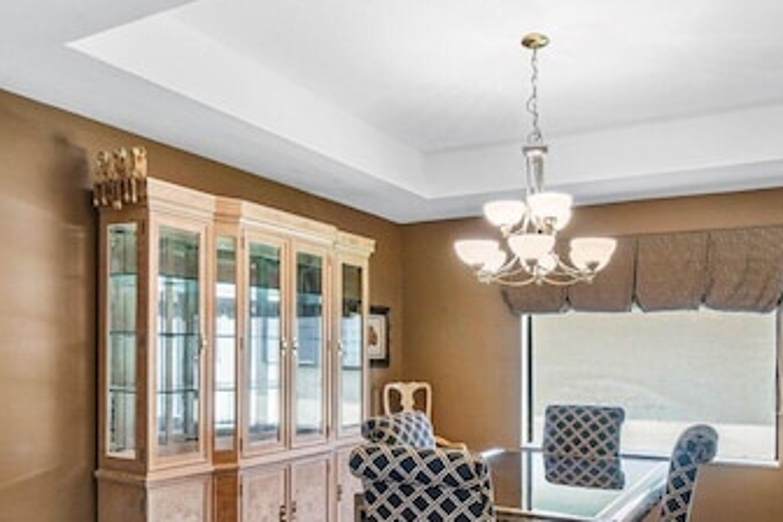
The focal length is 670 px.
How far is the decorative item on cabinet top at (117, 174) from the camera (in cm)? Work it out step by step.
Edge pixels: (119, 147), (119, 209)
Actual span ~ 29.3 cm
Apparent span = 209 - 147 = 62 px
Distance = focal length * actual span / apparent span = 670 * 29.3 / 62 = 316.6 cm
